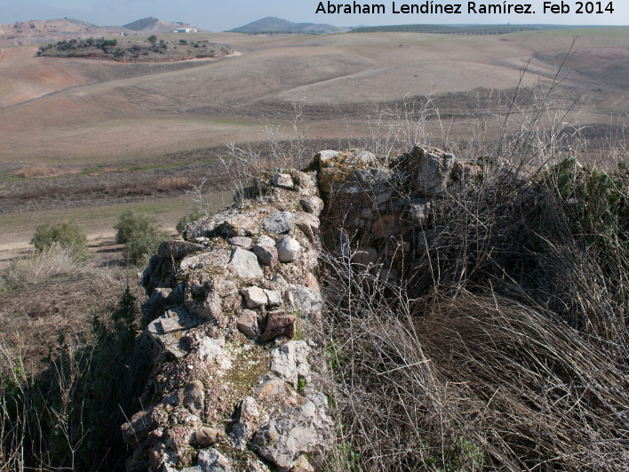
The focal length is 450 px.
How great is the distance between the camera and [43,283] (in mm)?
6000

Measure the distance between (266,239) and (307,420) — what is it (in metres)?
1.37

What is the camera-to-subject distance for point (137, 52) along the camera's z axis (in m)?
70.5

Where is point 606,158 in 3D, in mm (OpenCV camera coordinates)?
(2762, -732, 4360)

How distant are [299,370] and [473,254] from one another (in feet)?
6.66

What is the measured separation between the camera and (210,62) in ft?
220

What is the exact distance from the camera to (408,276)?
13.1ft

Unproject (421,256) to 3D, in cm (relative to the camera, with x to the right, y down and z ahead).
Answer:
(92, 18, 394)

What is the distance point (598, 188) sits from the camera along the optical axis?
135 inches

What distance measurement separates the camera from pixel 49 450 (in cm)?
212

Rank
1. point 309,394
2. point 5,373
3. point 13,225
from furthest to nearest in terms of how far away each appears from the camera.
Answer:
point 13,225, point 5,373, point 309,394

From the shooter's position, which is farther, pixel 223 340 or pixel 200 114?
pixel 200 114

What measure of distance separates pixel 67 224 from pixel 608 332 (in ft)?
43.1

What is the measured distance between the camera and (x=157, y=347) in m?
2.41

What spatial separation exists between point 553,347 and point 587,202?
1524 millimetres

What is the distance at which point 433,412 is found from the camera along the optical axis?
7.13ft

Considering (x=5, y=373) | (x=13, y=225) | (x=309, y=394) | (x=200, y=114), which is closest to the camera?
(x=309, y=394)

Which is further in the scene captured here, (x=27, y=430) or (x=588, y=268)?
(x=588, y=268)

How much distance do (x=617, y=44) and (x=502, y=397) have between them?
77.8 meters

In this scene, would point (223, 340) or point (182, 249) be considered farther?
point (182, 249)

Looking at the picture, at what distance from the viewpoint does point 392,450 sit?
210cm

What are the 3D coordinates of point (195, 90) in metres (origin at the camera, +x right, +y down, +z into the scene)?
(-13.89, -16.92, 52.55)

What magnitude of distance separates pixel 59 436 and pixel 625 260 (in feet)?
11.2
